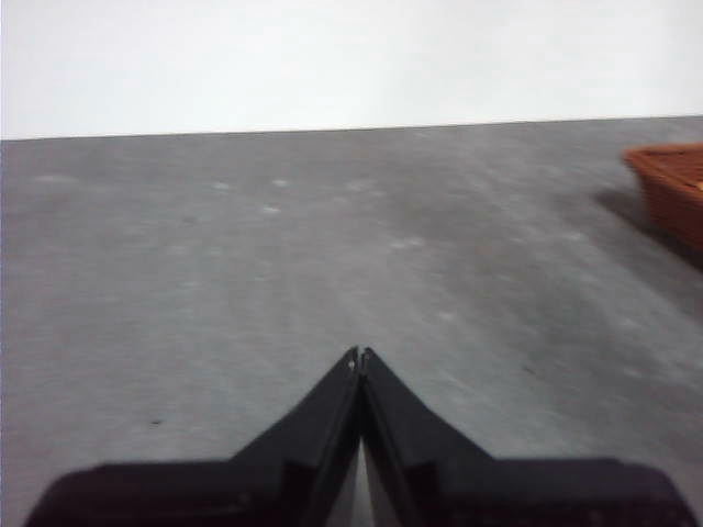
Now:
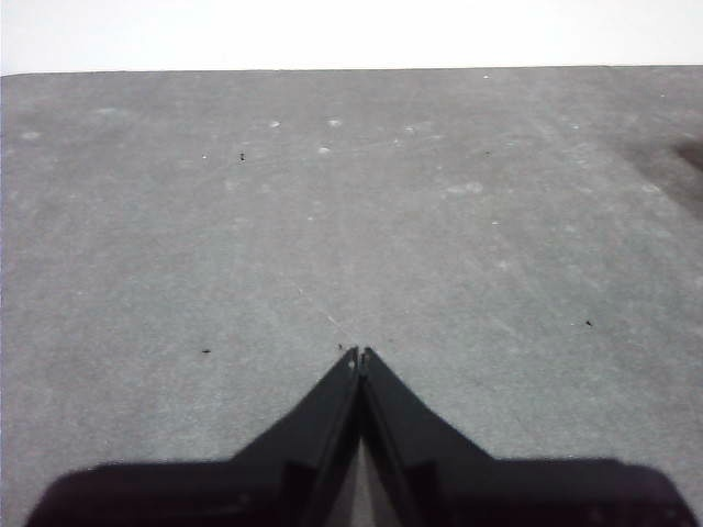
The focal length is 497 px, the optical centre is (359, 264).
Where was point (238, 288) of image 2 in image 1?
[188, 355]
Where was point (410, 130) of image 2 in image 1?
[353, 188]
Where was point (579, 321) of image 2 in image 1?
[519, 368]
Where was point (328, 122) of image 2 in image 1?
[274, 182]
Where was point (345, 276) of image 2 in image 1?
[296, 336]
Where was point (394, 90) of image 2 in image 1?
[337, 150]
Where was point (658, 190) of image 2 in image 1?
[583, 237]
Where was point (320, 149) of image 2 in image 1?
[267, 210]
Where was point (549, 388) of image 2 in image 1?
[495, 435]
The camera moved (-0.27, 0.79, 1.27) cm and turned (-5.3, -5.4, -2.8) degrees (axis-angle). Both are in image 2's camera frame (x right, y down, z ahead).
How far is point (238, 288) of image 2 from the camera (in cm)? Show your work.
Match in image 1: (188, 355)
Lens distortion: small
Corrected for the turn = (188, 355) rotated by (5.3, 5.4, 2.8) degrees = (238, 299)
Disparity in y = 299 − 288 = 11 px
Pixels from centre = 299 − 264 = 35 px
Depth = (focal length × move down − pixels from centre × move ahead) ÷ disparity = (497 × 0.79 − 35 × 1.27) ÷ 11 = (392.63 − 44.45) ÷ 11 = 348.18 ÷ 11 = 31.7 cm
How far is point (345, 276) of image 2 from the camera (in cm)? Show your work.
Match in image 1: (296, 336)
Lens distortion: small
Corrected for the turn = (296, 336) rotated by (5.3, 5.4, 2.8) degrees = (341, 287)
Disparity in y = 287 − 276 = 11 px
Pixels from centre = 287 − 264 = 23 px
Depth = (focal length × move down − pixels from centre × move ahead) ÷ disparity = (497 × 0.79 − 23 × 1.27) ÷ 11 = (392.63 − 29.21) ÷ 11 = 363.42 ÷ 11 = 33.0 cm
